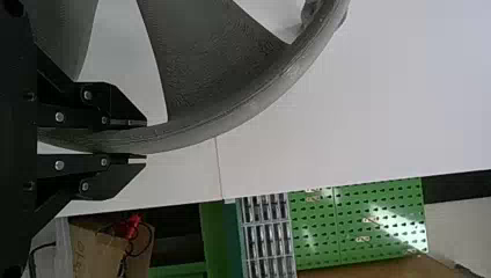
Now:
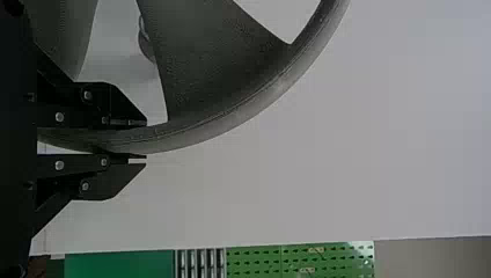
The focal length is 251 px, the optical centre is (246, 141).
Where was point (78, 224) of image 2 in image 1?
[246, 172]
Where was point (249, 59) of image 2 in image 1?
moved
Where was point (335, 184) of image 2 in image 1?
[450, 124]
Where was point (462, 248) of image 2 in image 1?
out of view
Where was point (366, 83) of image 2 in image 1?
[469, 39]
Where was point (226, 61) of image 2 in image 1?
moved
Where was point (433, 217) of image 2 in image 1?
out of view
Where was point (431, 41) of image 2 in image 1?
out of view
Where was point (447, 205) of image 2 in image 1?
out of view
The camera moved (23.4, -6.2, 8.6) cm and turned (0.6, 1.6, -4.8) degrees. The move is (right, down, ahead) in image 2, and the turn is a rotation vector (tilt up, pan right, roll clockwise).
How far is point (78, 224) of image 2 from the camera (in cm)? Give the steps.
In image 1: (246, 172)
Lens distortion: small
Corrected for the turn = (246, 172) rotated by (-0.6, -1.6, 4.8) degrees = (236, 174)
Shift in x = 236 − 78 = 158 px
Pixels from centre = 236 − 246 = -10 px
Depth = (focal length × move right − pixels from centre × move ahead) / shift = (251 × 23.4 − (-10) × 8.6) / 158 = (5873.4 − (-86)) / 158 = 5959.4 / 158 = 37.7 cm
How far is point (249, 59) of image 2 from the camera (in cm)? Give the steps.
In image 1: it moved, so can't triangulate
Depth ≈ 14.8 cm
